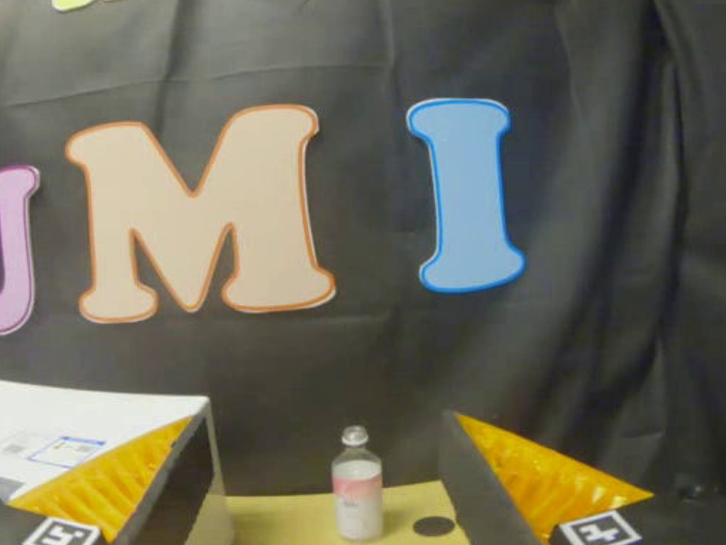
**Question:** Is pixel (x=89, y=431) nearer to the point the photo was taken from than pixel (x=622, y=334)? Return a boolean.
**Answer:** true

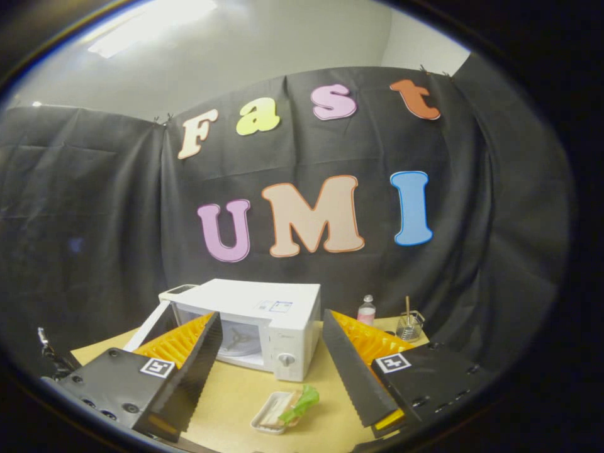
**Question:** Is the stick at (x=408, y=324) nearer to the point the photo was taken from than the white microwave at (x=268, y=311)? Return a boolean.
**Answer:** false

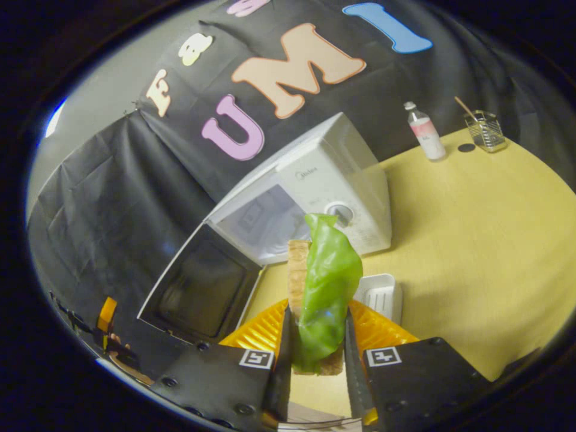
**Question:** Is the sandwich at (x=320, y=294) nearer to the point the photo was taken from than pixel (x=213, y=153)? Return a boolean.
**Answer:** true

